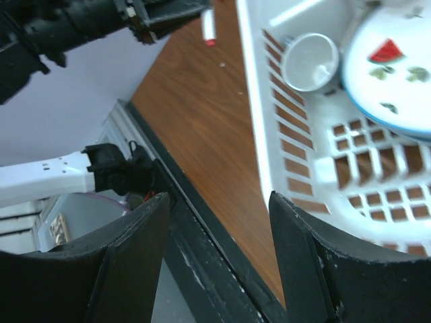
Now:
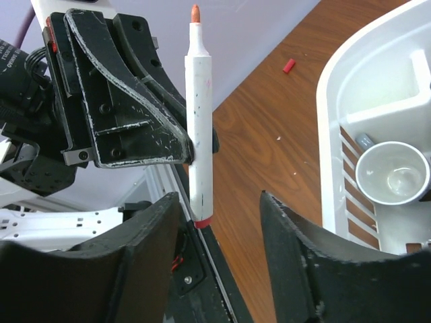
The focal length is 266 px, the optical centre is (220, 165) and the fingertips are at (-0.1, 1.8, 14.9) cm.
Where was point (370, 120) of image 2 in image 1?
[290, 20]
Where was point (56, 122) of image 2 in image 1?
out of view
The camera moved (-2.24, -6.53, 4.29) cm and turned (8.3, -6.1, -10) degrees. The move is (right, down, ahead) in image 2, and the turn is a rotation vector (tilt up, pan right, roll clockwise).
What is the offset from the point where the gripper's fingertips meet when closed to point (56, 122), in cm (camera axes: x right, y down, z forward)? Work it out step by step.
In image 1: out of view, so can't triangulate
Depth: about 23.9 cm
Right of the camera: about -15.0 cm
Down from the camera: about -4.0 cm
Offset = (right, down, depth) - fingertips = (-15.0, -4.0, 23.9) - (-0.1, 1.8, 14.9) = (-14.9, -5.8, 9.0) cm
Between the fingers? no
